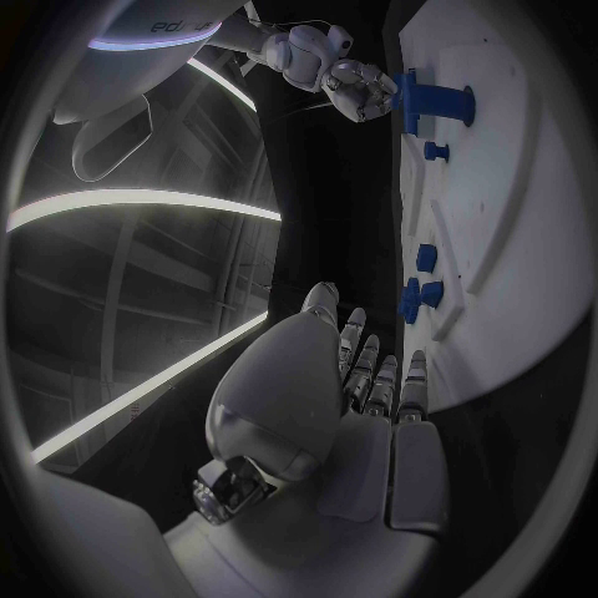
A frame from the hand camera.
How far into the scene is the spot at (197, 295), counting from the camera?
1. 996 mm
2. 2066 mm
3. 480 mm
2
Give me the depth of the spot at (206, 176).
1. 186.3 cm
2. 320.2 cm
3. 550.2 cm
1
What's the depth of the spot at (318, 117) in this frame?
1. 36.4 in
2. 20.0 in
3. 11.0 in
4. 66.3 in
1
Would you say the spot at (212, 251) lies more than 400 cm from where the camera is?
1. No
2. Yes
1
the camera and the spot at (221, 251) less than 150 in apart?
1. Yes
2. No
1
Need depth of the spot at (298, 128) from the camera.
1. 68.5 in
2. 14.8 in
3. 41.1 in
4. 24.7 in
3
